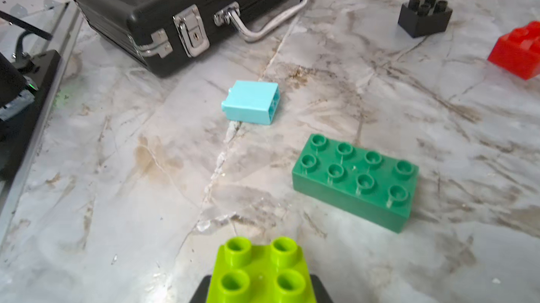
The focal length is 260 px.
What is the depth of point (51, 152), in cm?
22.5
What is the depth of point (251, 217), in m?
0.157
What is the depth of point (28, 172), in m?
0.214
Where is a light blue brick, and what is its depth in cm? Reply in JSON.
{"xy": [249, 104], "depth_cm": 20.0}
